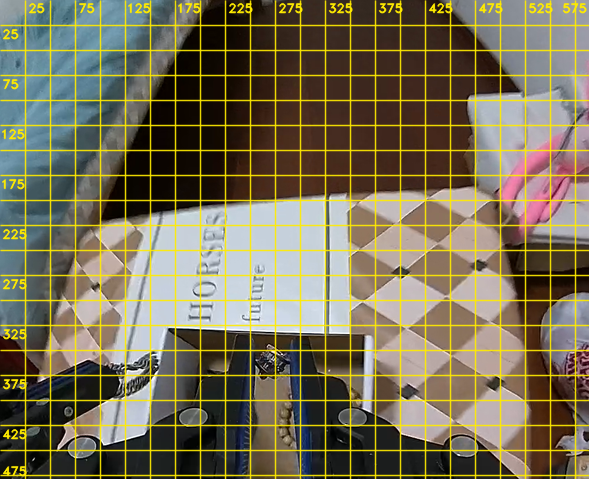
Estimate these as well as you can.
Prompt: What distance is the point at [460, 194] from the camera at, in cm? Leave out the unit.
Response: 39.3

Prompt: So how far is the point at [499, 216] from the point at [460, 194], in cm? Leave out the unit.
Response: 10.4

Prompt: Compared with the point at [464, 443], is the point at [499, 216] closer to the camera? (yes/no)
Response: No.

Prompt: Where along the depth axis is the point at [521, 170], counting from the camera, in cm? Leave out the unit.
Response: 65.1

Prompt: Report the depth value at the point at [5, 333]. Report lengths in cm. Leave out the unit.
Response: 39.3

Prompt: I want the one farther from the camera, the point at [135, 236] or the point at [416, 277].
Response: point at [135, 236]

